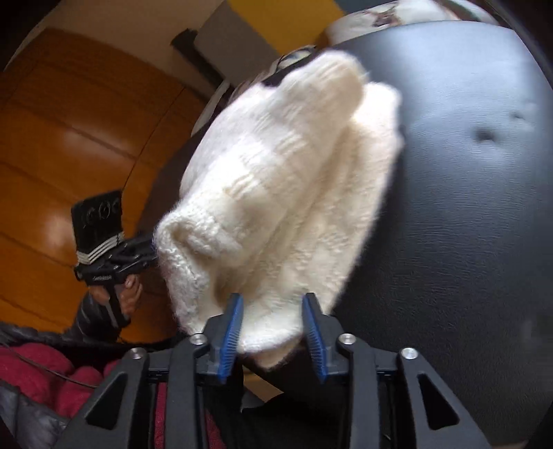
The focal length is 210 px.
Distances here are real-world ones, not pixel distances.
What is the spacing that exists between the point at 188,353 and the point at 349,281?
0.426 ft

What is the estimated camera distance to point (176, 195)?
593 millimetres

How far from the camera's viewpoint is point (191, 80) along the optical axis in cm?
125.7

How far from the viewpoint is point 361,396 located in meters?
0.045

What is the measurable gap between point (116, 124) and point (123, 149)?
0.671 ft

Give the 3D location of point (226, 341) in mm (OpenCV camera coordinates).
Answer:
(-18, 41, 78)

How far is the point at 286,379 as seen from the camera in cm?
16.3

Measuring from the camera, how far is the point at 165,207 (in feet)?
2.109

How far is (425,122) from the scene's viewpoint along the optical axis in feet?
0.465

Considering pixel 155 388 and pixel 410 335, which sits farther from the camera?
pixel 410 335

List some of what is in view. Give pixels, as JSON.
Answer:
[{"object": "sweater", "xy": [277, 193]}, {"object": "orange wooden door", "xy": [69, 138]}]

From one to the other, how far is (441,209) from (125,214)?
143.6 cm

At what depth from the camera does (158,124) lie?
120.3cm

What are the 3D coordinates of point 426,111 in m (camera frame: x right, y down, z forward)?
(0.156, -0.130, 0.142)

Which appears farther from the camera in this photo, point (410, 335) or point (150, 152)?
point (150, 152)

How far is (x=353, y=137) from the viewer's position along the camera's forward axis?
0.158m

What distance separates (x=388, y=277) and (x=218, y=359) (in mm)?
126

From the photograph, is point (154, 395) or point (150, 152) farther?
point (150, 152)
